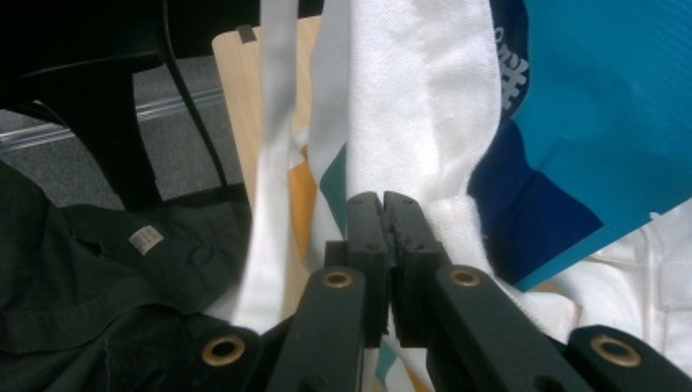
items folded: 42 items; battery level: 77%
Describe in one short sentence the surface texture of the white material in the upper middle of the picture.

It has a woven, fabric-like texture.

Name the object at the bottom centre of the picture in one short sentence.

It is a black gripper with two fingers.

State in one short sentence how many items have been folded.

42 items have been folded.

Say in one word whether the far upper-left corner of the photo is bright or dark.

Dark

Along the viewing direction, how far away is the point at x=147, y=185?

About 57.1 cm.

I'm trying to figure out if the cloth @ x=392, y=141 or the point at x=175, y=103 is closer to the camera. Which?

The cloth @ x=392, y=141.

